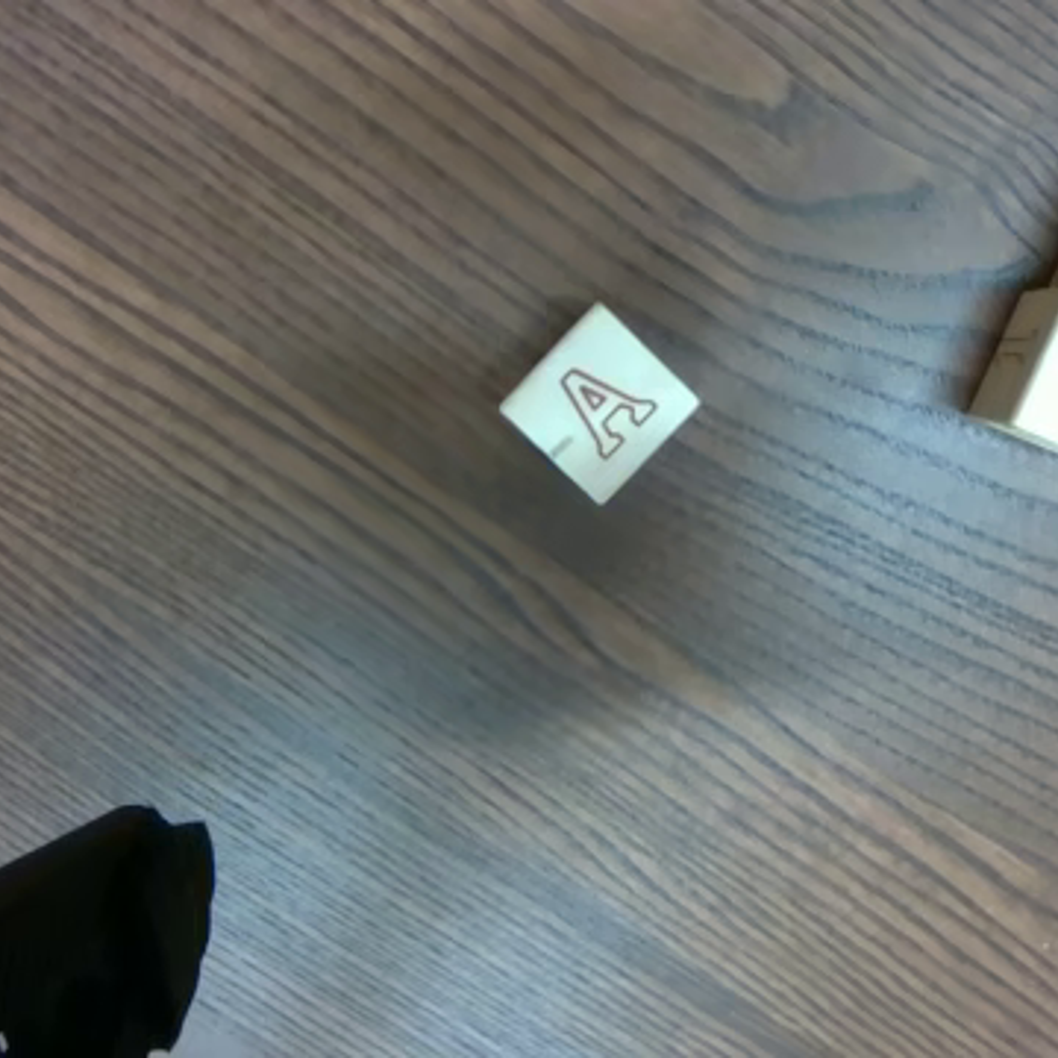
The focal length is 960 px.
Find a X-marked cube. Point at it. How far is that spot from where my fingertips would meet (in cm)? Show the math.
Where the fingertips would meet: at (634, 871), depth ≈ 9.5 cm
X-marked cube: at (598, 407), depth ≈ 19.3 cm
Forward = object depth − fingertip depth = 19.3 − 9.5 = 9.8 cm
Right of the fingertips ≈ -0.8 cm
Down from the fingertips ≈ -5.9 cm
Total distance = √(forward² + right² + down²) = √(9.8² + (-0.8)² + (-5.9)²) = 11.5 cm
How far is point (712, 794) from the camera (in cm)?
24.2
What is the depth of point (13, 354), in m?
0.220
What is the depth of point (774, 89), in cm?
21.1
